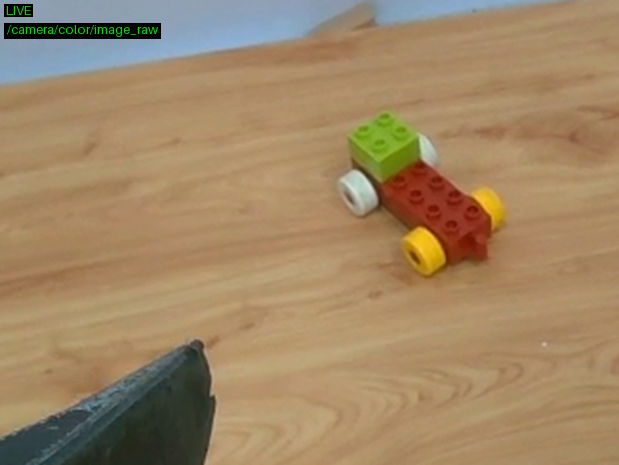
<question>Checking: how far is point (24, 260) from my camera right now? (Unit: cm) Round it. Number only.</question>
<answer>55</answer>
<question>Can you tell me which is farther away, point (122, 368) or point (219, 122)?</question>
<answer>point (219, 122)</answer>
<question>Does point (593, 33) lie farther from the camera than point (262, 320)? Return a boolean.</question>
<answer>true</answer>
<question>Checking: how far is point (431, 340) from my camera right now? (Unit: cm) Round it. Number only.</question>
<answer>46</answer>
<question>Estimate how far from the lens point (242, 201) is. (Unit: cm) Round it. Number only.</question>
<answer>55</answer>
